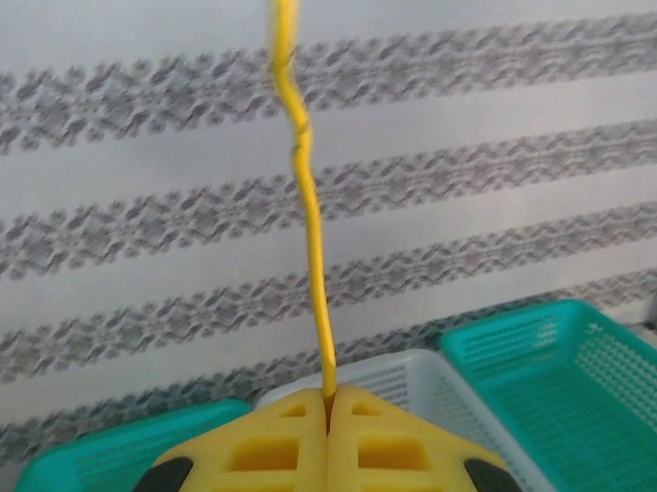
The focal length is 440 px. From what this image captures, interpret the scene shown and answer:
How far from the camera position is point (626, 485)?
0.526 metres

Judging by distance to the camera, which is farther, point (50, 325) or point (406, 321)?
point (406, 321)

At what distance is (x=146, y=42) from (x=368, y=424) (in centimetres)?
44.4

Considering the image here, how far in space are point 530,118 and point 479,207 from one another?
0.424 ft

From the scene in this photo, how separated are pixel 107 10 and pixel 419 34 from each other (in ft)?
1.028

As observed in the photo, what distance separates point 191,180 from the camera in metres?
0.480

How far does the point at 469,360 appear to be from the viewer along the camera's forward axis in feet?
2.172

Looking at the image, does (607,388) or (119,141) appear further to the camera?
(607,388)

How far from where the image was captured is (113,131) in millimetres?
436

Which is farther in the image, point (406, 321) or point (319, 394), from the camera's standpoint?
point (406, 321)

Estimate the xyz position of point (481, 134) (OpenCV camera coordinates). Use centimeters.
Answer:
(19.5, -14.1, 55.7)

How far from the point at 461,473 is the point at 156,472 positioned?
4.3 centimetres

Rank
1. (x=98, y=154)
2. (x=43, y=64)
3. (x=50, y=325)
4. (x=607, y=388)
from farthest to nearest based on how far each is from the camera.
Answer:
(x=607, y=388)
(x=50, y=325)
(x=98, y=154)
(x=43, y=64)

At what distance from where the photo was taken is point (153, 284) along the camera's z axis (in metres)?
0.520

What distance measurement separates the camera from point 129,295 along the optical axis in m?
0.517

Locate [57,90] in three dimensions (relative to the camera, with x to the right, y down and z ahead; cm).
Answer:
(-25.5, -14.6, 40.6)

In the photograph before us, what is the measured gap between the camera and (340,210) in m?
0.549

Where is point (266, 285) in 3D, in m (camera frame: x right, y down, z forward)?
(-0.080, 0.052, 0.565)

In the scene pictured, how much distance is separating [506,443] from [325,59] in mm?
463

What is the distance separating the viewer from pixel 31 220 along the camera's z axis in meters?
0.448

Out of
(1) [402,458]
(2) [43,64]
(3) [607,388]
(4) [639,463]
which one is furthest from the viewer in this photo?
(3) [607,388]

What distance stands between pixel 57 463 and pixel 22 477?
0.034 m

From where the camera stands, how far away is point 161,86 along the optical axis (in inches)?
16.99
